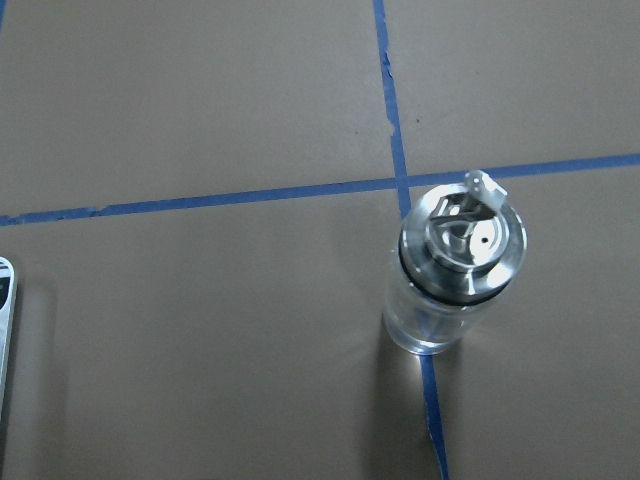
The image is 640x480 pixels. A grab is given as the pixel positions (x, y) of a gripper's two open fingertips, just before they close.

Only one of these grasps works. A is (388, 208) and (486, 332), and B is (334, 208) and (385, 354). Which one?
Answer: A

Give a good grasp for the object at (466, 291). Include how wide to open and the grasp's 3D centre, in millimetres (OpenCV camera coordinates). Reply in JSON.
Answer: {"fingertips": [[385, 214], [525, 297]], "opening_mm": 75, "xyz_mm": [62, 7, 219]}

